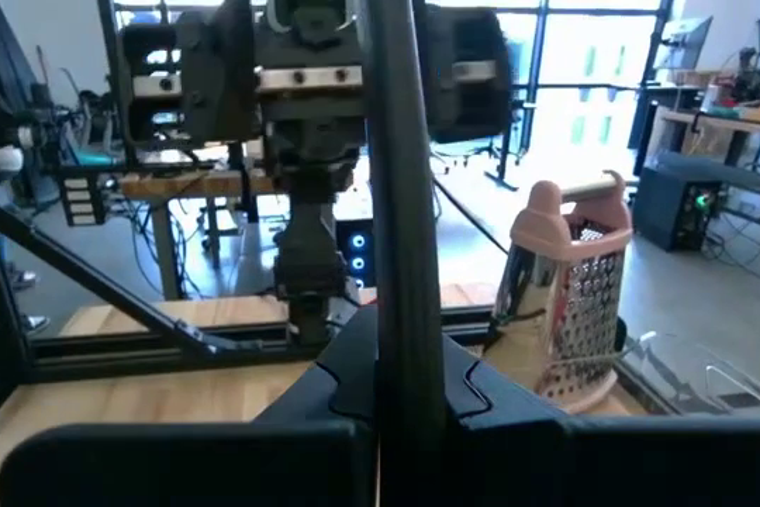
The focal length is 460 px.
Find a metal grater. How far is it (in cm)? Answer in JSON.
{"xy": [555, 351], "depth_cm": 45.8}
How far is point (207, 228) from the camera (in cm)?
293.3
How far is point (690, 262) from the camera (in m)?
2.878
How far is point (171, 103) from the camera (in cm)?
21.0
